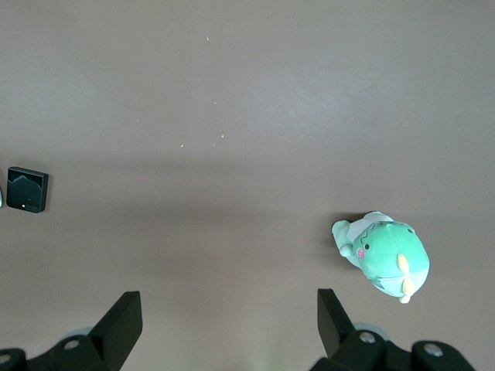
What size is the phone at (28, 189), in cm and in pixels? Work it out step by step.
Physical size ≈ 8.0 cm
Endpoints: (6, 187), (46, 192)
Size in pixels = √((46 − 6)² + (192 − 187)²) = 40 px
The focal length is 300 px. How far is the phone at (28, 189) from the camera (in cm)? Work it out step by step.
Distance = focal length × physical size / size in pixels = 300 × 8.0 / 40 = 60.0 cm
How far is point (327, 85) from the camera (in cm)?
55.1
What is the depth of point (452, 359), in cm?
9.1
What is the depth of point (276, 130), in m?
0.571
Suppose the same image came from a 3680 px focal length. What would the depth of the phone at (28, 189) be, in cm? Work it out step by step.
Distance = focal length × physical size / size in pixels = 3680 × 8.0 / 40 = 736.0 cm
